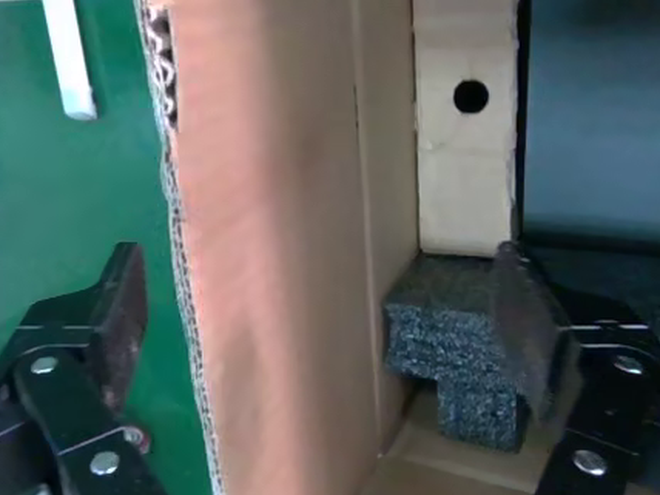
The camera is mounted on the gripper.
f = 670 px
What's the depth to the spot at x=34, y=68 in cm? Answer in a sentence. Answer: The estimated depth of the spot at x=34, y=68 from the camera is 120.5 cm.
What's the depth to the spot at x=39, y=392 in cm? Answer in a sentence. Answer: The estimated depth of the spot at x=39, y=392 from the camera is 10.3 cm.
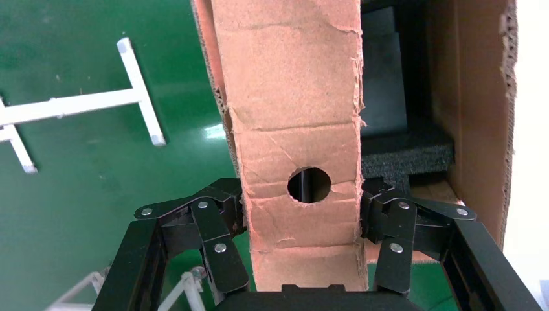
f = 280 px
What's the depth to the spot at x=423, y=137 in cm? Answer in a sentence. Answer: The estimated depth of the spot at x=423, y=137 from the camera is 44.8 cm.
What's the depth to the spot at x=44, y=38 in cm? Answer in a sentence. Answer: The estimated depth of the spot at x=44, y=38 from the camera is 130.0 cm.
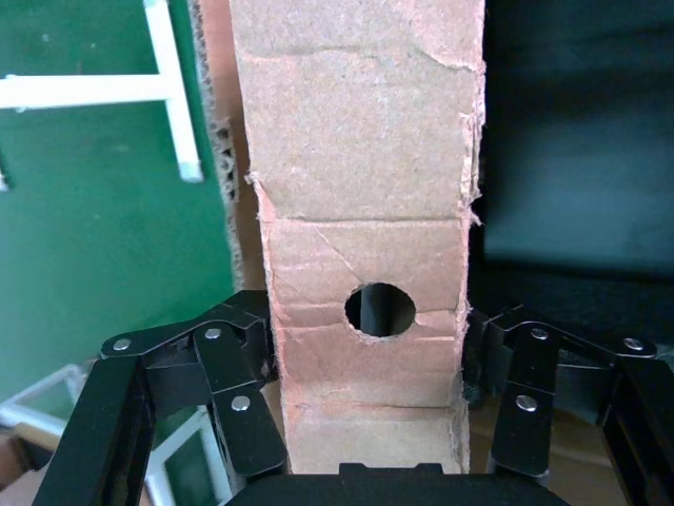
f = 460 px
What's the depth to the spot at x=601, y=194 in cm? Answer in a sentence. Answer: The estimated depth of the spot at x=601, y=194 from the camera is 33.0 cm.
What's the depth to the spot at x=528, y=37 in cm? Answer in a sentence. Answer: The estimated depth of the spot at x=528, y=37 from the camera is 31.5 cm.
